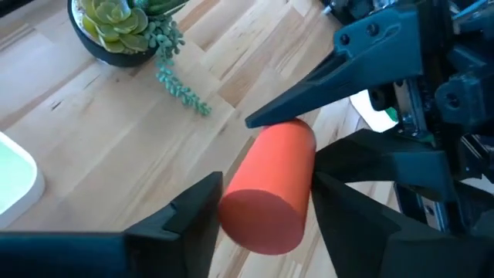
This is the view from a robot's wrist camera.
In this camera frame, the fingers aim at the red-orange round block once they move up.
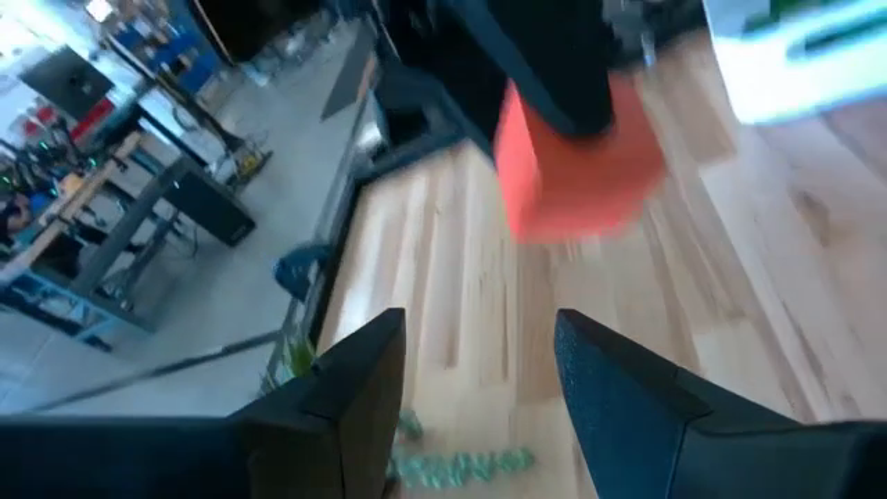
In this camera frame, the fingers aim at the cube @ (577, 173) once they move up.
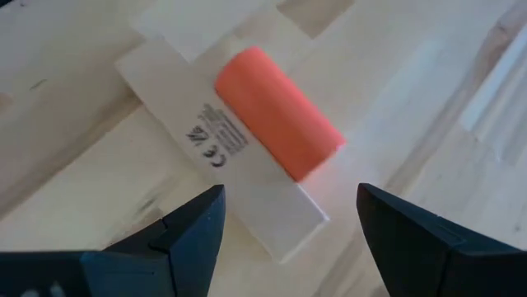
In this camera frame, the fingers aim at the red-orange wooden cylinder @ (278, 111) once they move up.
